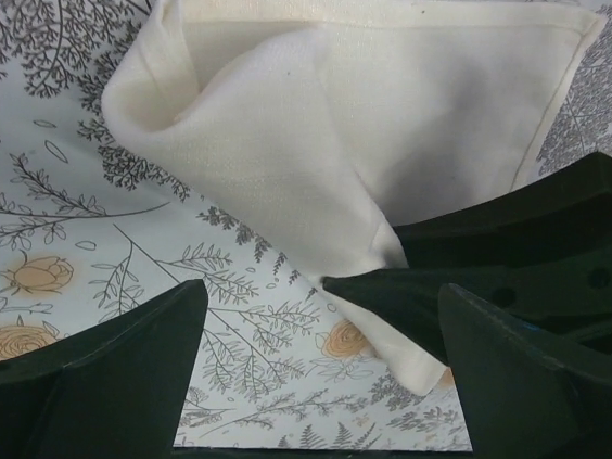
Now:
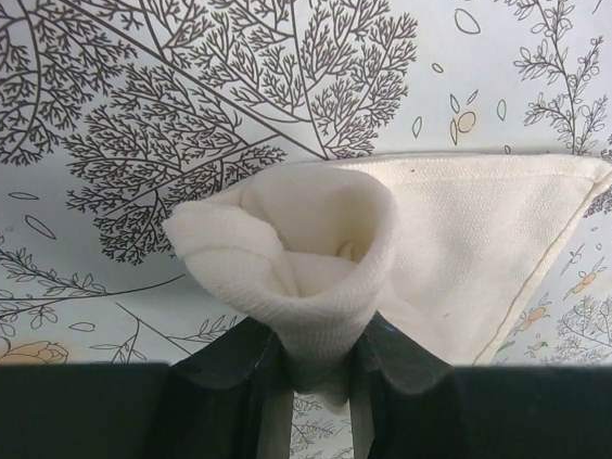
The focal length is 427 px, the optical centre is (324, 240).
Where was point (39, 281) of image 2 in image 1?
[53, 200]
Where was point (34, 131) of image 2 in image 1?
[55, 70]
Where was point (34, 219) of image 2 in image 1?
[51, 144]
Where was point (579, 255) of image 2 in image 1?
hidden
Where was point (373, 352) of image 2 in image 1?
on the gripper
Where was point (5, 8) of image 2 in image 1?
out of view
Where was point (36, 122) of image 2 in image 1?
[57, 62]
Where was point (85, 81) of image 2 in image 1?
[94, 32]
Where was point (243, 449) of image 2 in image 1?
on the gripper
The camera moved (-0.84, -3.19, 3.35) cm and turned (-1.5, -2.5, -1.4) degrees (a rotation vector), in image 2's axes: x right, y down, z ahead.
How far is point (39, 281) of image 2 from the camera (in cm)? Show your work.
Match in image 1: (53, 200)
Lens distortion: small
Corrected for the turn = (53, 200) rotated by (1.5, 2.5, 1.4) degrees = (79, 184)
Parallax in y = 184 - 281 = -97 px
Pixels from centre = 184 - 240 = -56 px
Depth = (focal length * move down - pixels from centre * move ahead) / parallax = (427 * (-3.19) - (-56) * 3.35) / (-97) = (-1362.13 - (-187.6)) / (-97) = -1174.53 / (-97) = 12.1 cm
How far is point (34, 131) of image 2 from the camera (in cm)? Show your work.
Match in image 1: (55, 70)
Lens distortion: small
Corrected for the turn = (55, 70) rotated by (1.5, 2.5, 1.4) degrees = (82, 55)
Parallax in y = 55 - 131 = -76 px
Pixels from centre = 55 - 240 = -185 px
Depth = (focal length * move down - pixels from centre * move ahead) / parallax = (427 * (-3.19) - (-185) * 3.35) / (-76) = (-1362.13 - (-619.75)) / (-76) = -742.38 / (-76) = 9.8 cm
